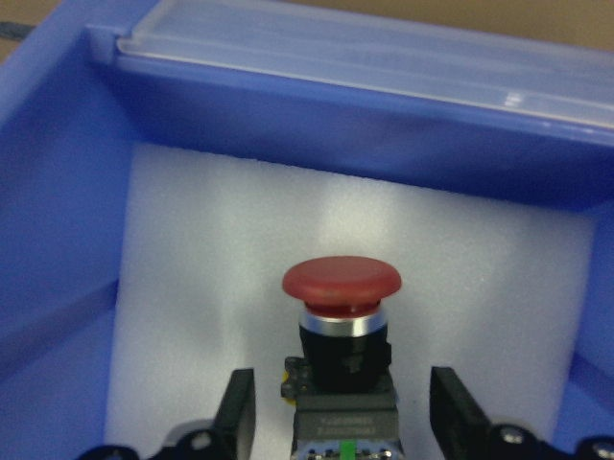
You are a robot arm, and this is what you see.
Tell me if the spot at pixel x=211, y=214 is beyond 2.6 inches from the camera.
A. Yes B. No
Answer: A
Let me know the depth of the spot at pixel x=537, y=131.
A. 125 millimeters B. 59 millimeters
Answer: A
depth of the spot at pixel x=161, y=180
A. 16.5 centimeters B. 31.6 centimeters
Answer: A
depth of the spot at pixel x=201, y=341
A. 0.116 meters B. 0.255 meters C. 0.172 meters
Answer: C
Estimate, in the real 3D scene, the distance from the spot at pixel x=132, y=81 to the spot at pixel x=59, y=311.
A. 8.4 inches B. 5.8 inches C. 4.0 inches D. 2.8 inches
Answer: D
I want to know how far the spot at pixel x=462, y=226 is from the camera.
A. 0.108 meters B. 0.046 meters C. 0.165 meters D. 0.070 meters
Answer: C
